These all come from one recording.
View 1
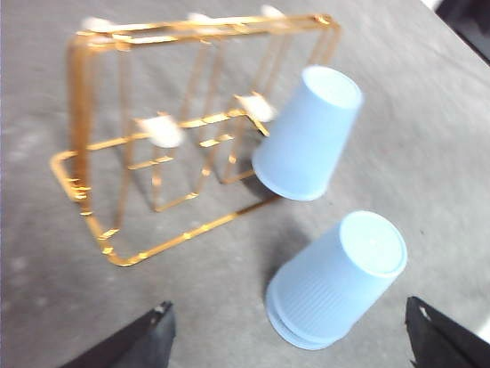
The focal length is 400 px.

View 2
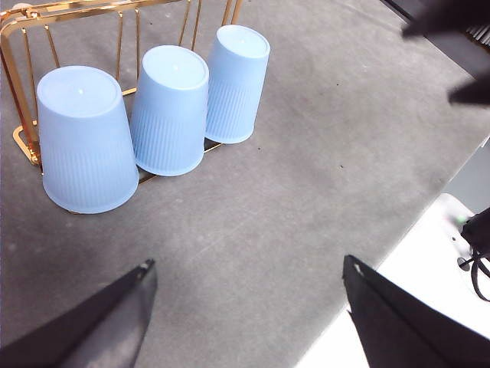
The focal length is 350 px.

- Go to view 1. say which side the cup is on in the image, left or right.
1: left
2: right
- 2: right
